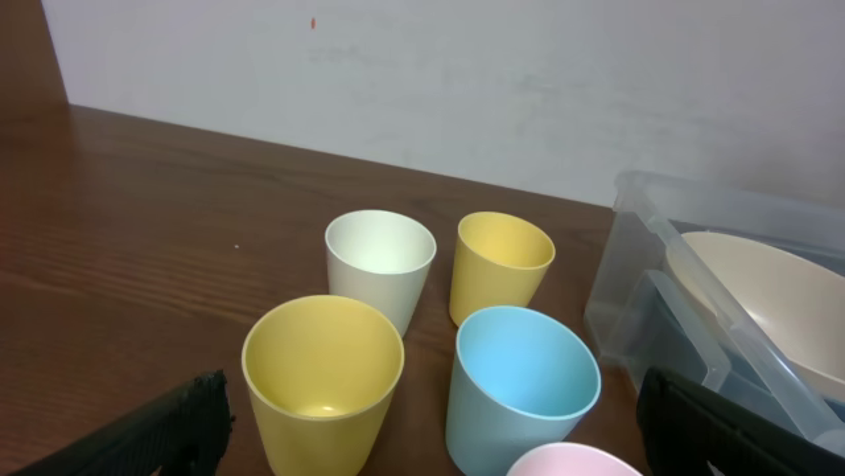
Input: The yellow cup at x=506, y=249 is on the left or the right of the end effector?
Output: right
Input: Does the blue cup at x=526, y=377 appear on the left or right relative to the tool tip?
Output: right
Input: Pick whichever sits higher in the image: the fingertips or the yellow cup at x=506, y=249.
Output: the yellow cup at x=506, y=249
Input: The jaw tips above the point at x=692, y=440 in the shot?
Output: yes
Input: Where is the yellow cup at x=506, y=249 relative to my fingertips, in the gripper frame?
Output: 2.7 inches right, then 3.7 inches down, then 9.7 inches forward
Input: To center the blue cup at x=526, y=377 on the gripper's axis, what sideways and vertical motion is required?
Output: 2.5 inches right, then 5.0 inches down
